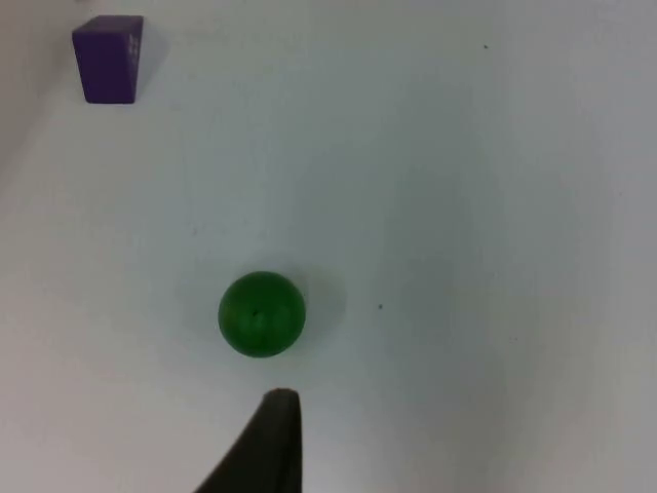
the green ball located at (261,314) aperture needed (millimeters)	44
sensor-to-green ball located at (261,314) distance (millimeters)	309
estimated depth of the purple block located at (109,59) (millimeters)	360
